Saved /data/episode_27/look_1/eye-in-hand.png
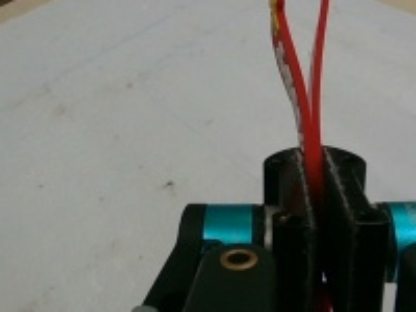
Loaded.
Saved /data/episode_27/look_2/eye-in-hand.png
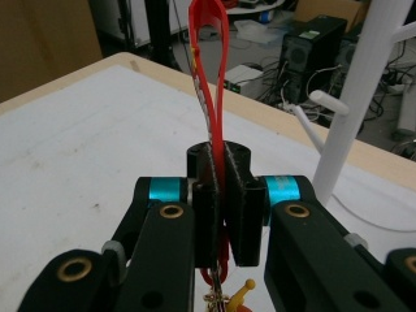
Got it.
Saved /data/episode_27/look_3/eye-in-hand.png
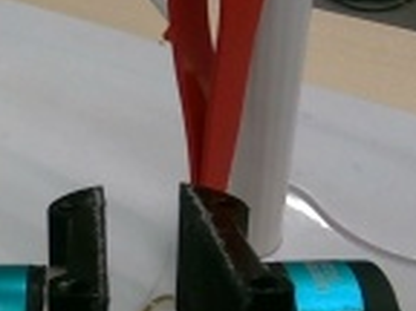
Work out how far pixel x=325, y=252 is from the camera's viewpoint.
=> About 23.7 cm.
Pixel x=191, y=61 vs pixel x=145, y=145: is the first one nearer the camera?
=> Yep.
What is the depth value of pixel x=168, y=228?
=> Pixel x=168, y=228 sits about 25.8 cm away.
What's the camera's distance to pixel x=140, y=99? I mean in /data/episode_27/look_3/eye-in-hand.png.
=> 30.9 cm from the camera.
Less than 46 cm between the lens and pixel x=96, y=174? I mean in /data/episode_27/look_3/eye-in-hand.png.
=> Yep.
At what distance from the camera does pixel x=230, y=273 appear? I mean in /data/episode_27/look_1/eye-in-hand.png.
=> I'd estimate 6.7 cm.
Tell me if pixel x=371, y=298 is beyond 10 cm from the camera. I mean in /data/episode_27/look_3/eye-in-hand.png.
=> Nope.
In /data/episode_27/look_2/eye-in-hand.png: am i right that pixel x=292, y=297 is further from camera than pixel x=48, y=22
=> Nope.
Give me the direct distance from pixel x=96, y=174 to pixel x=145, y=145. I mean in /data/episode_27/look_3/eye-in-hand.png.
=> Around 2.7 cm, point to point.
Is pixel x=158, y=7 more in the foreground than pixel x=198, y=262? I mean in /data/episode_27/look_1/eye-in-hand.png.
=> Nope.
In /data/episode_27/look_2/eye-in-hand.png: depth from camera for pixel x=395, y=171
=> It's 37.2 cm away.
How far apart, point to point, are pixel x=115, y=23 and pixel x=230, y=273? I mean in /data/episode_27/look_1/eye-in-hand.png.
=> Best guess: 40.9 cm.
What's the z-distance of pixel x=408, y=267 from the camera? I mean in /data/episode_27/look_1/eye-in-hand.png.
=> That's 6.5 cm.
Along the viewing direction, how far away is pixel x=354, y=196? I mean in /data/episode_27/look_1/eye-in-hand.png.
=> Roughly 8.2 cm.
